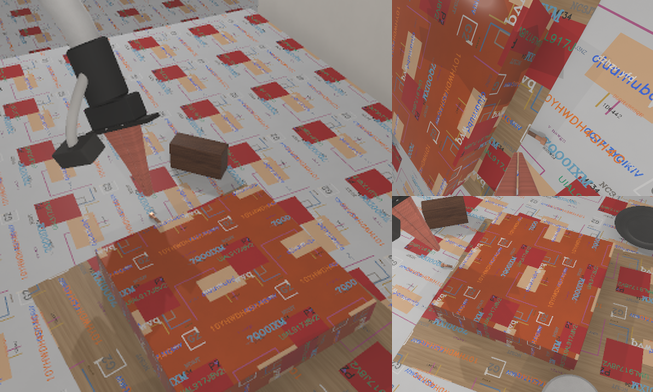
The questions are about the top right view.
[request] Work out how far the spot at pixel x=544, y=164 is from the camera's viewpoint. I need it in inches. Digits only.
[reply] 6.2
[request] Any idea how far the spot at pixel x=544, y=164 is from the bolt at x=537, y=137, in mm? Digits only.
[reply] 34
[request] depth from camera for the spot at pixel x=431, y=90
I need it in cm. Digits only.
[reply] 16.0
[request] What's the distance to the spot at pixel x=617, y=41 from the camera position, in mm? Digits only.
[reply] 113
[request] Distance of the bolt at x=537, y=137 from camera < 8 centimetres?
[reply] No.
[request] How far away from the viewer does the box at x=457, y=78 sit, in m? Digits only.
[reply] 0.137
